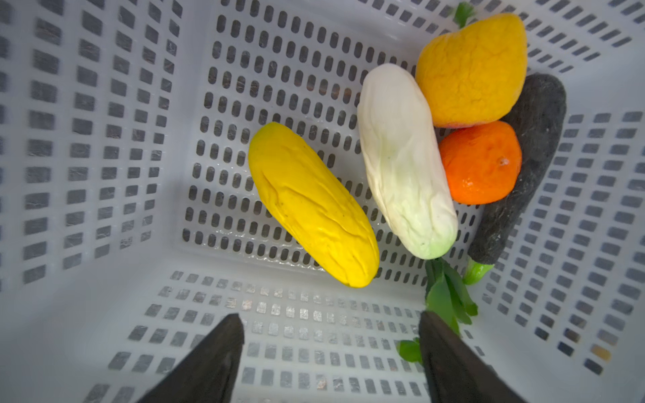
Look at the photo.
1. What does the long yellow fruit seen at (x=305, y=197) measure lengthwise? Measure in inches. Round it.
4 in
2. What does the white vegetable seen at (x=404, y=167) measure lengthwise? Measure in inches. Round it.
5 in
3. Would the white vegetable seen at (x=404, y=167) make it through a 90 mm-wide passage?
Yep
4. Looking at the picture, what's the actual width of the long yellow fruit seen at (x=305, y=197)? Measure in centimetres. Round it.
4 cm
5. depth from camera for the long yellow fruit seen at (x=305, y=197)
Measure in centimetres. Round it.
14 cm
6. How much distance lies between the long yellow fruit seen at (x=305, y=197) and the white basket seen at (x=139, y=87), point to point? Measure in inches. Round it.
4 in
